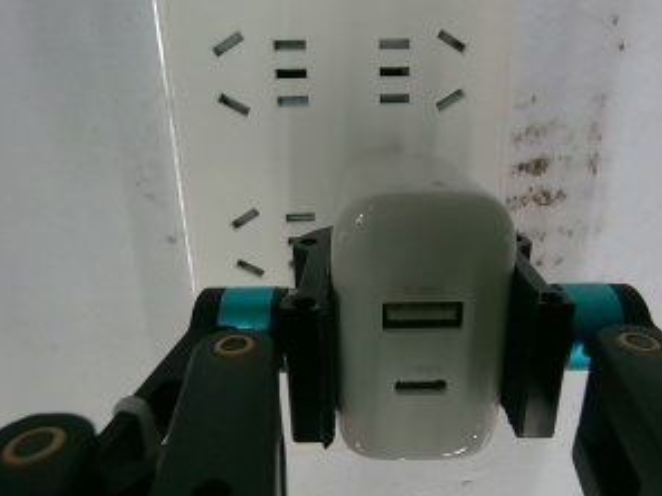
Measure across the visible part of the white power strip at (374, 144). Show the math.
Physical span ≈ 8.4 cm
Opposite edges: (177, 144), (504, 144)
Apparent span = 504 - 177 = 327 px
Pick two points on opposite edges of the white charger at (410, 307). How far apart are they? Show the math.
Physical span ≈ 3.1 cm
Opposite edges: (338, 307), (506, 307)
Apparent span = 506 - 338 = 168 px
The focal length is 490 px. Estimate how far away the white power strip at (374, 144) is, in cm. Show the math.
Depth = focal length * physical span / apparent span = 490 * 8.4 / 327 = 12.6 cm
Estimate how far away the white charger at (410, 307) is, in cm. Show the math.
Depth = focal length * physical span / apparent span = 490 * 3.1 / 168 = 9.0 cm
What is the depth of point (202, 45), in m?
0.113
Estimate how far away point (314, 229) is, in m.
0.130
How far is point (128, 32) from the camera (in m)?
0.135
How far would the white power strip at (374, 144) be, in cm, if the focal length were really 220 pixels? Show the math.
Depth = focal length * physical span / apparent span = 220 * 8.4 / 327 = 5.7 cm
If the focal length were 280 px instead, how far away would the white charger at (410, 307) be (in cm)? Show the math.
Depth = focal length * physical span / apparent span = 280 * 3.1 / 168 = 5.2 cm
